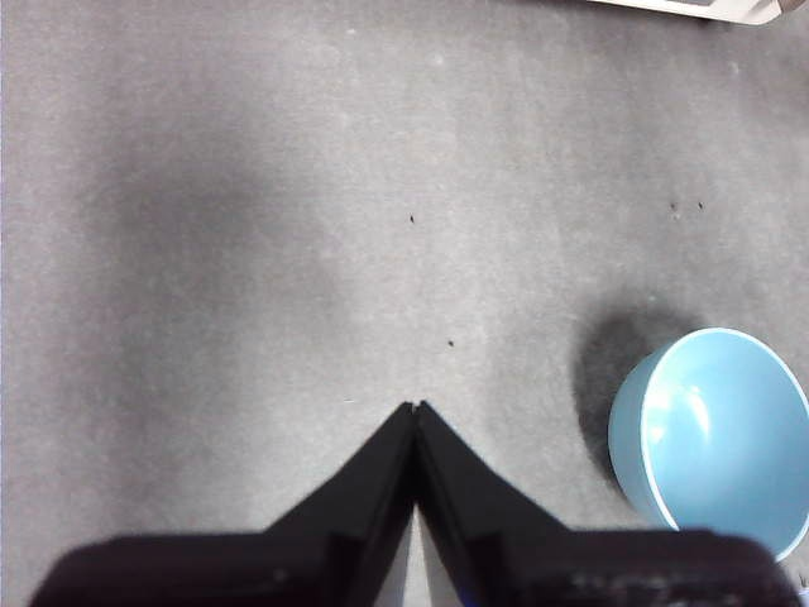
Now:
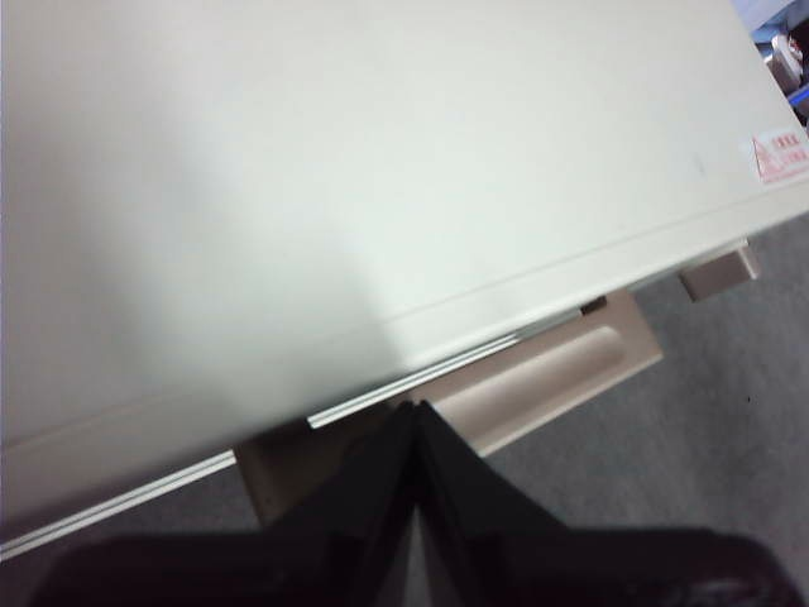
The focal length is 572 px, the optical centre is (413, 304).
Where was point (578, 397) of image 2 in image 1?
out of view
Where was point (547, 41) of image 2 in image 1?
out of view
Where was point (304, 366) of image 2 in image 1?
out of view
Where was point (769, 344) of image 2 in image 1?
out of view
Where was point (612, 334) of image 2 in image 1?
out of view
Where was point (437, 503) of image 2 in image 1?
on the gripper
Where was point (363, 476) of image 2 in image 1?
on the gripper
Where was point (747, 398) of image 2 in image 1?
out of view
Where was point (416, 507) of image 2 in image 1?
on the gripper
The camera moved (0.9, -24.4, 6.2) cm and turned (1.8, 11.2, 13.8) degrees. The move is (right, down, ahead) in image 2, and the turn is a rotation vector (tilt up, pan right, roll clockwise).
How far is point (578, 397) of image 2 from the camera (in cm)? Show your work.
Match in image 1: out of view, so can't triangulate
Depth ≈ 16.4 cm
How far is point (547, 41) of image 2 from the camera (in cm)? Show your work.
Match in image 1: out of view, so can't triangulate
Depth ≈ 16.1 cm
